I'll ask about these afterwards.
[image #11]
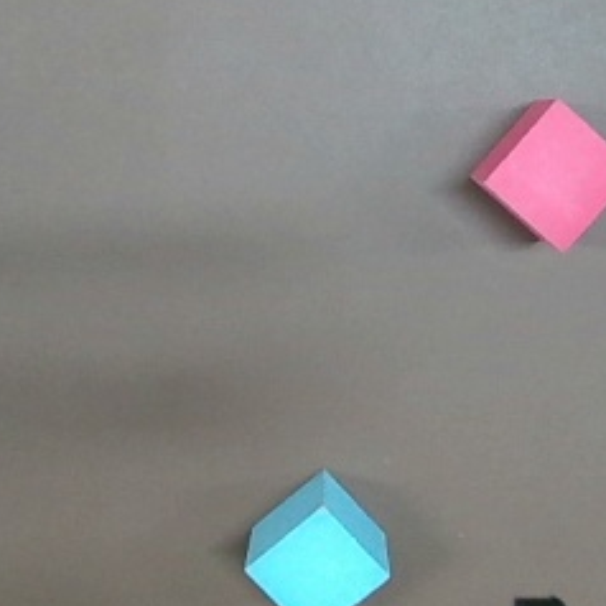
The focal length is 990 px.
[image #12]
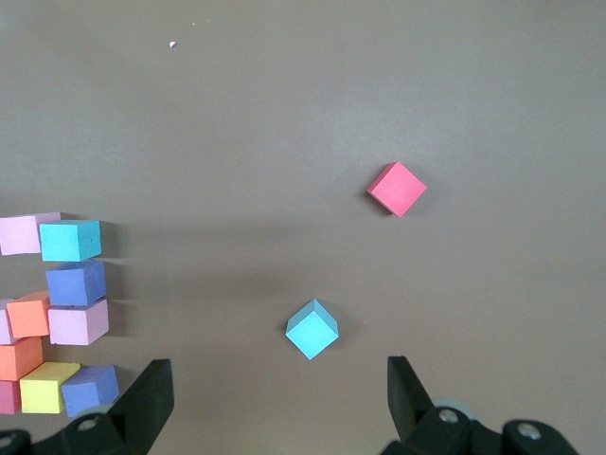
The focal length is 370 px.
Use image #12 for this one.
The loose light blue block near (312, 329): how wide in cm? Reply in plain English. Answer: roughly 7.4 cm
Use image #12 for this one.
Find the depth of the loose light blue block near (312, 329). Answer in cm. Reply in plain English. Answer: Its depth is about 57.5 cm.
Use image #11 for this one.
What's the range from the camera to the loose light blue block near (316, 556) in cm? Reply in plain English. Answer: Its depth is about 56.3 cm.
